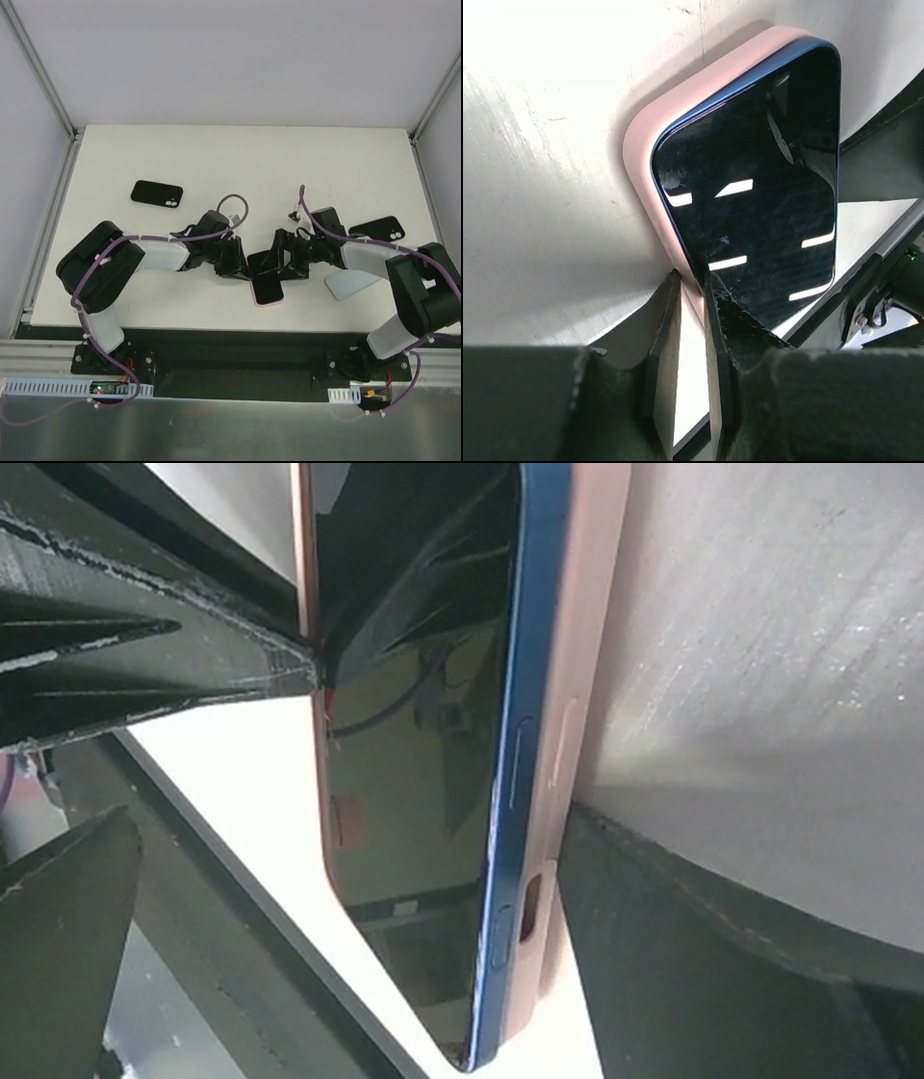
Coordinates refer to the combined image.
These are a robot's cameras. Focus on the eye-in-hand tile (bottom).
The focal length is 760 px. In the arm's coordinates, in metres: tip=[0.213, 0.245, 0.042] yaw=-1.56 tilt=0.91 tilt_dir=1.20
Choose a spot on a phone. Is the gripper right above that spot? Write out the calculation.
Phone: pixel (348, 828)
Going straight down, the gripper lands at: (403, 790)
Gap right in the picture ~ -0.020 m
Gap up in the picture ~ -0.024 m
Picture right, in the arm's axes = (cos(yaw), sin(yaw)) = (cos(-1.56), sin(-1.56)) = (0.011, -1.000)
Picture up, in the arm's axes = (-sin(yaw), cos(yaw)) = (1.000, 0.011)
Move = gap right * picture right + gap up * picture up = -0.020 * (0.011, -1.000) + (-0.024) * (1.000, 0.011) = (-0.024, 0.020) m
New position = tip + move = (0.213, 0.245) + (-0.024, 0.020) = (0.189, 0.265) m
Length of the move = sqrt((-0.024)**2 + 0.020**2) = 0.031 m
Lined up (within 0.02 m)? 0.031 >= 0.02, so no
